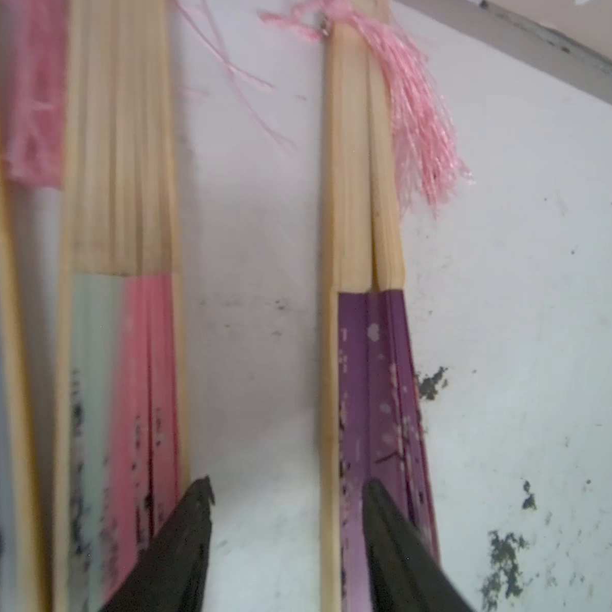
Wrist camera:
> The arm sets a ruler down so it separates the pink fan at (138, 381) from the purple fan at (377, 396). Which side of the ruler is the purple fan at (377, 396) on in the image, right or left?
right
> Going straight to the purple fan at (377, 396) from the pink fan at (138, 381), does the wrist move toward the image's right or left side?
right
